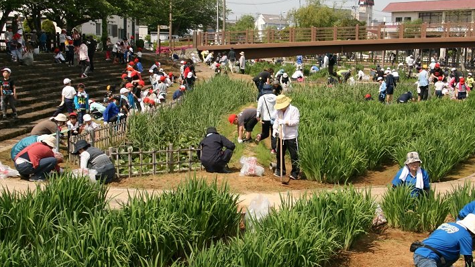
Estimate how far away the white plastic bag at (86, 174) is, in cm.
972.7
